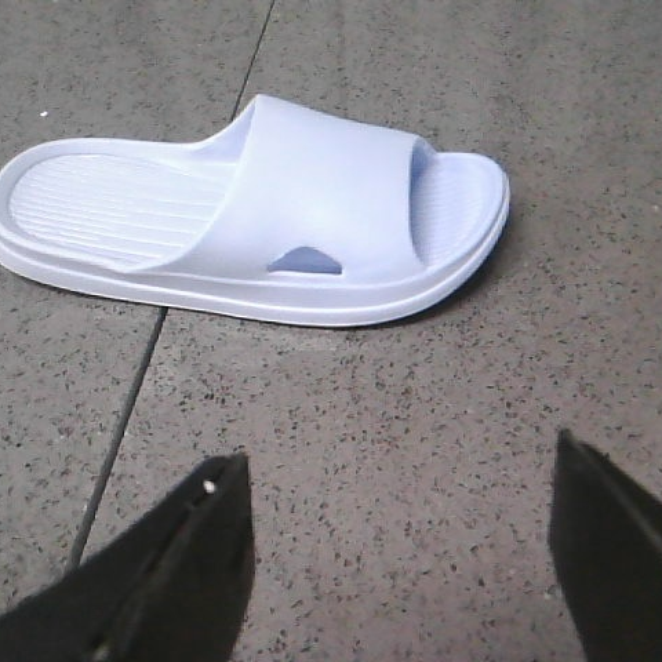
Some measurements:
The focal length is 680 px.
The slipper at [302, 217]: how long?
A. 0.14 m B. 0.23 m
-> B. 0.23 m
gripper aperture needed for the slipper at [302, 217]?
A. 0.10 m B. 0.06 m
-> A. 0.10 m
How far does the slipper at [302, 217] lie from the point of view of this shot?
A. 0.28 m B. 0.43 m
-> A. 0.28 m
